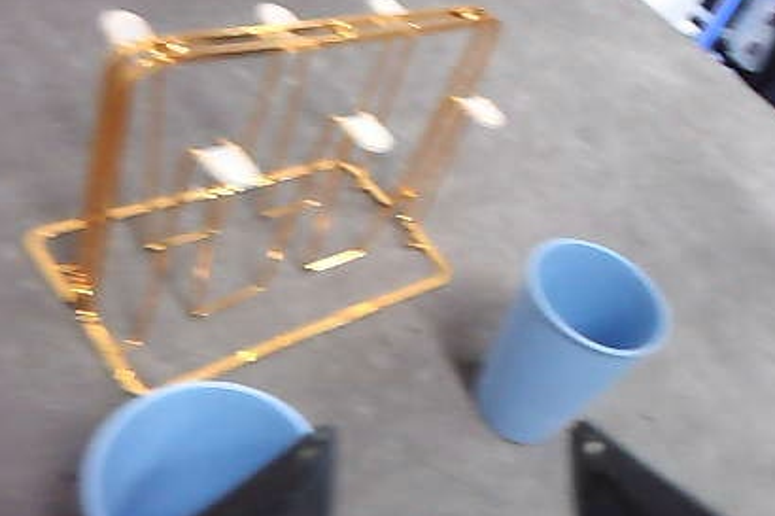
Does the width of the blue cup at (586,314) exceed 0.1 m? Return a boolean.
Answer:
False
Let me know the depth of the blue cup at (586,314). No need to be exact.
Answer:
0.50 m
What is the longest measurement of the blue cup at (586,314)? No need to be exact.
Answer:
0.12 m
